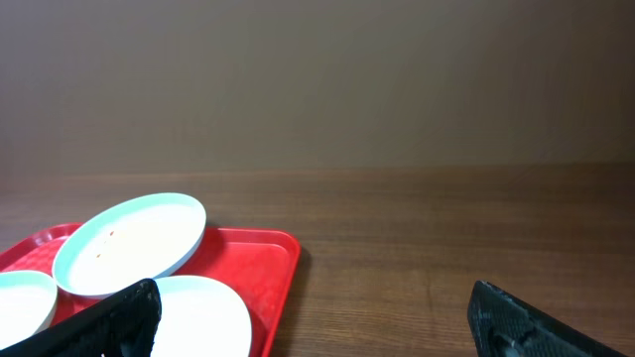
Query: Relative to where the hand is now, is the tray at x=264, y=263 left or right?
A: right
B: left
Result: B: left
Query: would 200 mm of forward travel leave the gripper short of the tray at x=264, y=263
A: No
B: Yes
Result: B: Yes
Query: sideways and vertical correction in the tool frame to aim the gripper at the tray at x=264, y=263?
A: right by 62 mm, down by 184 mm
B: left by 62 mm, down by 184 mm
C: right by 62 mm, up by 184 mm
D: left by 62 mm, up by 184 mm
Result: B: left by 62 mm, down by 184 mm
